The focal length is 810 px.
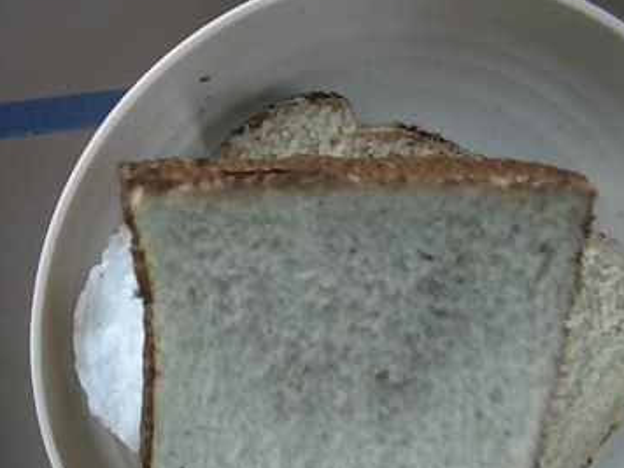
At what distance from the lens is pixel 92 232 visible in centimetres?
21.1

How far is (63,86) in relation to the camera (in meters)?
0.23

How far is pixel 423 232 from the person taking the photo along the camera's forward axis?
19.7cm

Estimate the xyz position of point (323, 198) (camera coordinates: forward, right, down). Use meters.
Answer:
(0.187, 0.002, -0.008)

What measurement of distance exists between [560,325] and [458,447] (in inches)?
1.64

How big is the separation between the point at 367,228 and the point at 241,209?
1.21 inches

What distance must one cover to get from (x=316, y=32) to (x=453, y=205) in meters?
0.06

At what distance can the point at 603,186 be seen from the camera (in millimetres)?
237

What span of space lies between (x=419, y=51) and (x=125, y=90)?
82 mm

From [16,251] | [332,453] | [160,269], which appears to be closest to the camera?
[160,269]

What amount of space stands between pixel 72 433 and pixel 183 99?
0.09 m

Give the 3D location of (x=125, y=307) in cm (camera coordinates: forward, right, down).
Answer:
(20.8, -4.9, 1.9)

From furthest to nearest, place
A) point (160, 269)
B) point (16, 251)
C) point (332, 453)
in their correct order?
point (16, 251) > point (332, 453) > point (160, 269)

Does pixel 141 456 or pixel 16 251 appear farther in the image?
pixel 16 251

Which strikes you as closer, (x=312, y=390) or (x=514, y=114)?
(x=312, y=390)

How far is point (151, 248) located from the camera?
0.18 meters

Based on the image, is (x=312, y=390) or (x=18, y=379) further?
(x=18, y=379)

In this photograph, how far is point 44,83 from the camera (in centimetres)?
22.7

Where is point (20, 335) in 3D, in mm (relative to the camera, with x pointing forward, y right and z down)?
(232, -86, 30)

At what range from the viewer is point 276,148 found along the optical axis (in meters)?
0.22

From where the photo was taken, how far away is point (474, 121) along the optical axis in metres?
0.23

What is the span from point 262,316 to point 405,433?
0.05 meters

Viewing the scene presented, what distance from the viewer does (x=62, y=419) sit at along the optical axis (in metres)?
0.21
